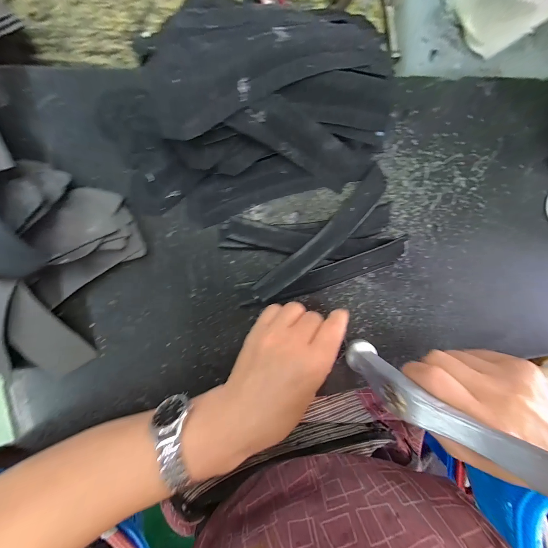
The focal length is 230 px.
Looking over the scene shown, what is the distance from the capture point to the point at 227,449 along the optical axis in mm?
155

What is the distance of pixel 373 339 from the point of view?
238mm

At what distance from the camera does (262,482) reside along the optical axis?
225 millimetres

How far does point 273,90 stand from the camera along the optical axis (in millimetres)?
167

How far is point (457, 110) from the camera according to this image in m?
0.226

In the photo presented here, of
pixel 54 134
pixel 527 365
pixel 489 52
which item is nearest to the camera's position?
pixel 527 365

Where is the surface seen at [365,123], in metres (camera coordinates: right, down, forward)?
(0.077, -0.126, 0.194)

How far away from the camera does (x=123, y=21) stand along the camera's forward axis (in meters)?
0.202

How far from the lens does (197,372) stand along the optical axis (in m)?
0.214

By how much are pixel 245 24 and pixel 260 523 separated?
1.242ft

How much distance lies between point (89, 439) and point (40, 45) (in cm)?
32.7

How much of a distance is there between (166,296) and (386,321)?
0.708 feet

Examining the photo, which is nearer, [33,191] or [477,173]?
[33,191]

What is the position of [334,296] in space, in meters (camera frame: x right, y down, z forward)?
(0.060, 0.023, 0.228)

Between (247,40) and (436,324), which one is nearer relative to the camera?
(247,40)

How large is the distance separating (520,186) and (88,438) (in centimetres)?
47.0

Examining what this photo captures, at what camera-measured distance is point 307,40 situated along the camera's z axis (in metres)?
0.166

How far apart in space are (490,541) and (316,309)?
19.5 cm

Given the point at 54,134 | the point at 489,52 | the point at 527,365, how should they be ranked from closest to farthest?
the point at 527,365 → the point at 54,134 → the point at 489,52

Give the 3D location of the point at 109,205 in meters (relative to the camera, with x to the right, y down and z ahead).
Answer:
(-0.127, -0.053, 0.179)

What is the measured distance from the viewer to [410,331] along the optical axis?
24.4cm

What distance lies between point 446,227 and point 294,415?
0.765ft
